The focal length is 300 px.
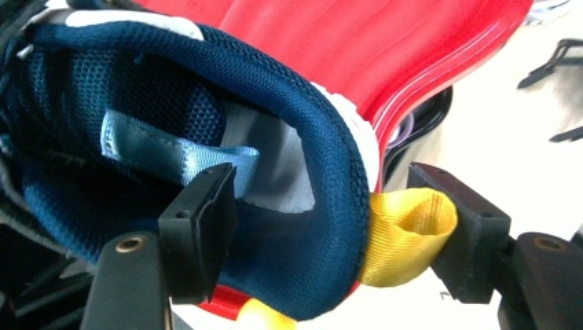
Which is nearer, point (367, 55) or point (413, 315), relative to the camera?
point (367, 55)

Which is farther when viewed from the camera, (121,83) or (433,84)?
(433,84)

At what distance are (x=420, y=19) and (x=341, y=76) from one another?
0.053 metres

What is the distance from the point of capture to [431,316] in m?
0.434

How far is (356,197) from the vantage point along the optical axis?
0.084m

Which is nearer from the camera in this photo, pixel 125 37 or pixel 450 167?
pixel 125 37

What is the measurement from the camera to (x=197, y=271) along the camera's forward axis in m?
0.069

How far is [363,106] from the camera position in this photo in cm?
17.0

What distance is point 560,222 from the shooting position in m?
0.399

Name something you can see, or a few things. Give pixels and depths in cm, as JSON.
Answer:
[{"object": "padded navy collar", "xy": [333, 154], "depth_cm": 9.4}]

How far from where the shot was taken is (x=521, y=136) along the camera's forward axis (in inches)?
16.41

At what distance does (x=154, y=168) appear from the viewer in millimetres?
119

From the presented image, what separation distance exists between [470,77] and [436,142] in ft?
0.352

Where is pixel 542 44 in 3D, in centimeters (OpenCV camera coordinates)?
(35.3, -17.0, 41.7)

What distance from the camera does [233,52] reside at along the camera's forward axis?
3.94 inches

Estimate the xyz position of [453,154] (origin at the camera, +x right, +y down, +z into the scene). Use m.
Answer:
(0.238, -0.016, 0.440)

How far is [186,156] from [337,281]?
0.077 m

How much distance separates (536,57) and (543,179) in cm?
17.3
